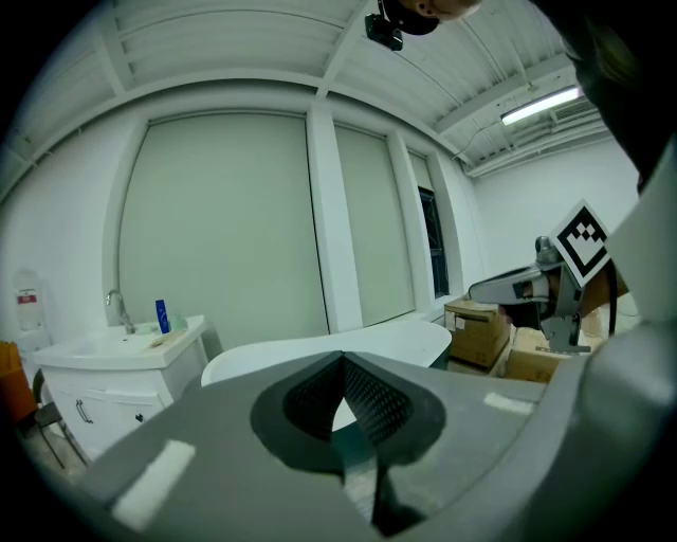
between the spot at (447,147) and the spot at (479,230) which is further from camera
The spot at (479,230)
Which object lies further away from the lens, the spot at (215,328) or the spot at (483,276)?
The spot at (483,276)
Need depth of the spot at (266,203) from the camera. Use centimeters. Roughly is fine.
104 centimeters
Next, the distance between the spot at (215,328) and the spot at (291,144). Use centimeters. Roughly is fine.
155 centimeters
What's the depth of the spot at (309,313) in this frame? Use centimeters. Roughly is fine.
115 centimeters
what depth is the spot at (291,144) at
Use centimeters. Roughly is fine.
113 centimeters
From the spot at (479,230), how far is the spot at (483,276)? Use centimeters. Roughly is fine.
79 centimeters
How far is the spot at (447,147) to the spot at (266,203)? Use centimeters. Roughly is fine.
277 centimeters
